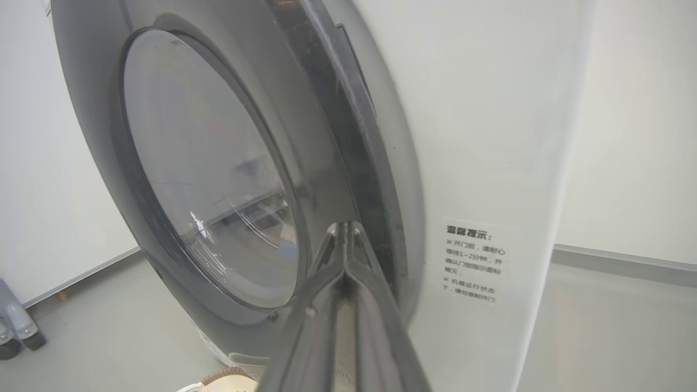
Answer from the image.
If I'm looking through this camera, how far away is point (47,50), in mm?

Roughly 721 mm

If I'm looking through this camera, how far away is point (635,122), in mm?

Roughly 496 mm

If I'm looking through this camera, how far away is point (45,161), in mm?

Roughly 741 mm

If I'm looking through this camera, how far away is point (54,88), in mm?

Roughly 745 mm

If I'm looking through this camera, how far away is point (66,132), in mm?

Roughly 770 mm

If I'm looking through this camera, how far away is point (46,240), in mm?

Roughly 751 mm

